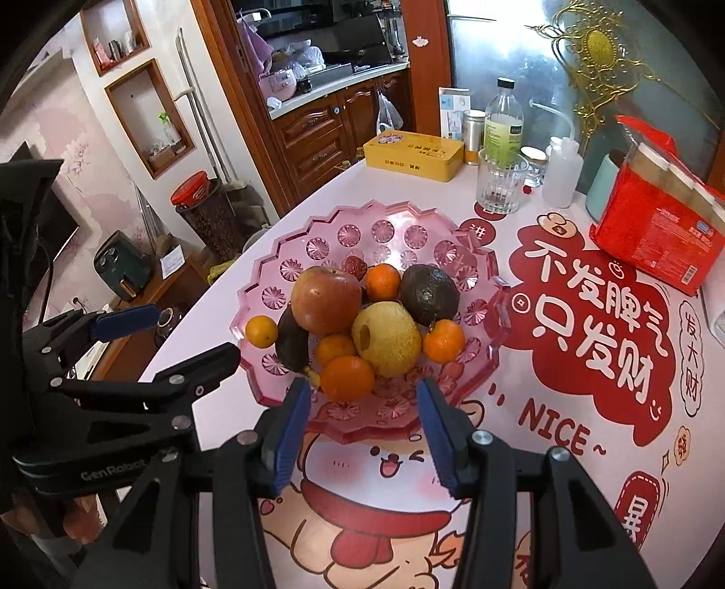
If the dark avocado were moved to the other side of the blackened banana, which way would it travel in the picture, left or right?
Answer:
left
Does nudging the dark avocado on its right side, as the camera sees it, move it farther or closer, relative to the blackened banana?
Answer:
closer
